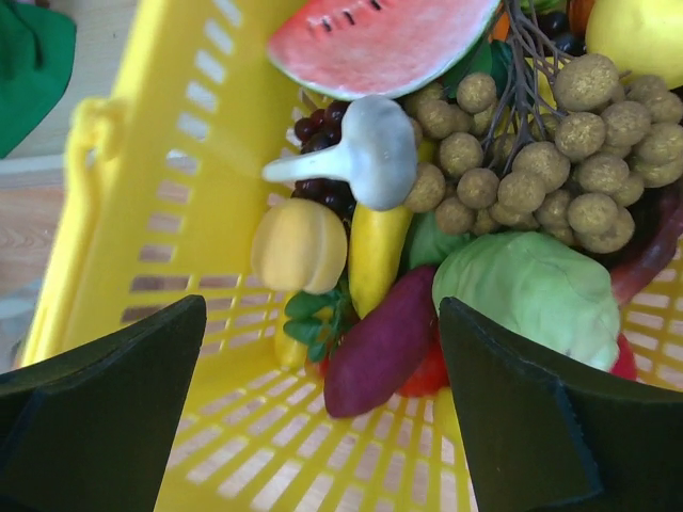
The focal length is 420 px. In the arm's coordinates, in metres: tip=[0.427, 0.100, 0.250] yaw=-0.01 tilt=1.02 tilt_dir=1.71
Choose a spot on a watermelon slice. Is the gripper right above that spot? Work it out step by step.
Watermelon slice: pixel (374, 44)
Going straight down, the gripper lands at: (372, 308)
Gap right in the image ≈ 0.012 m
Gap up in the image ≈ 0.145 m
Image right, in the arm's axes = (cos(yaw), sin(yaw)) = (cos(-0.01), sin(-0.01)) = (1.000, -0.010)
Image up, in the arm's axes = (-sin(yaw), cos(yaw)) = (0.010, 1.000)
Move = gap right × image right + gap up × image up = 0.012 × (1.000, -0.010) + 0.145 × (0.010, 1.000) = (0.013, 0.145) m
New position = tip + move = (0.427, 0.100) + (0.013, 0.145) = (0.440, 0.245) m
Length of the move = √(0.013² + 0.145²) = 0.146 m
Lined up (within 0.02 m)? 0.146 ≥ 0.02, so no
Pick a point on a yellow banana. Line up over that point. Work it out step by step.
Yellow banana: pixel (376, 257)
Going straight down, the gripper lands at: (372, 308)
Gap right in the image ≈ 0.004 m
Gap up in the image ≈ 0.032 m
Image right, in the arm's axes = (cos(yaw), sin(yaw)) = (cos(-0.01), sin(-0.01)) = (1.000, -0.010)
Image up, in the arm's axes = (-sin(yaw), cos(yaw)) = (0.010, 1.000)
Move = gap right × image right + gap up × image up = 0.004 × (1.000, -0.010) + 0.032 × (0.010, 1.000) = (0.004, 0.032) m
New position = tip + move = (0.427, 0.100) + (0.004, 0.032) = (0.431, 0.132) m
Length of the move = √(0.004² + 0.032²) = 0.032 m
Lined up before moving (within 0.02 m)? 0.032 ≥ 0.02, so no
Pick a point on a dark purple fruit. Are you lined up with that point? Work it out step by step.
Dark purple fruit: pixel (379, 357)
Going straight down, the gripper lands at: (372, 308)
Gap right in the image ≈ 0.006 m
Gap up in the image ≈ -0.030 m
Image right, in the arm's axes = (cos(yaw), sin(yaw)) = (cos(-0.01), sin(-0.01)) = (1.000, -0.010)
Image up, in the arm's axes = (-sin(yaw), cos(yaw)) = (0.010, 1.000)
Move = gap right × image right + gap up × image up = 0.006 × (1.000, -0.010) + (-0.030) × (0.010, 1.000) = (0.006, -0.030) m
New position = tip + move = (0.427, 0.100) + (0.006, -0.030) = (0.433, 0.070) m
Length of the move = √(0.006² + (-0.030)²) = 0.031 m
Lined up (within 0.02 m)? 0.031 ≥ 0.02, so no
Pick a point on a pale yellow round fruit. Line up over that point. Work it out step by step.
Pale yellow round fruit: pixel (300, 245)
Going straight down, the gripper lands at: (372, 308)
Gap right in the image ≈ -0.038 m
Gap up in the image ≈ 0.037 m
Image right, in the arm's axes = (cos(yaw), sin(yaw)) = (cos(-0.01), sin(-0.01)) = (1.000, -0.010)
Image up, in the arm's axes = (-sin(yaw), cos(yaw)) = (0.010, 1.000)
Move = gap right × image right + gap up × image up = -0.038 × (1.000, -0.010) + 0.037 × (0.010, 1.000) = (-0.038, 0.037) m
New position = tip + move = (0.427, 0.100) + (-0.038, 0.037) = (0.389, 0.137) m
Length of the move = √((-0.038)² + 0.037²) = 0.053 m
Lined up before moving (within 0.02 m)? 0.053 ≥ 0.02, so no
